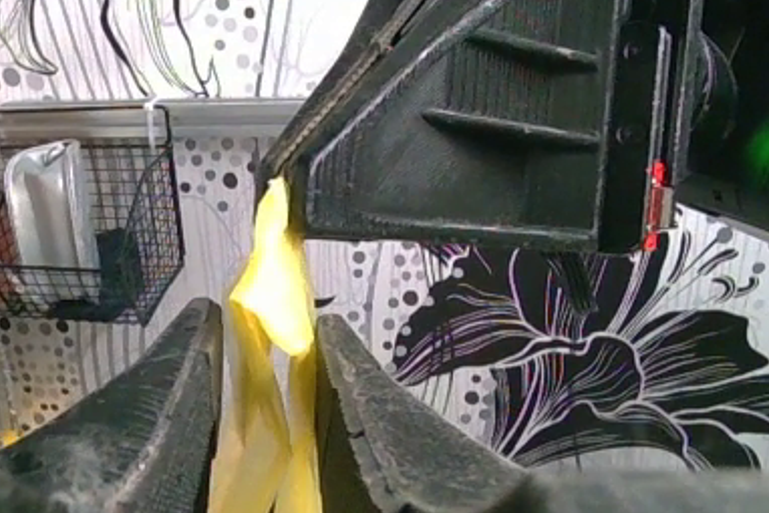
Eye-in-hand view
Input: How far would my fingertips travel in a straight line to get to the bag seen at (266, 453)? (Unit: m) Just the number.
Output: 0.031
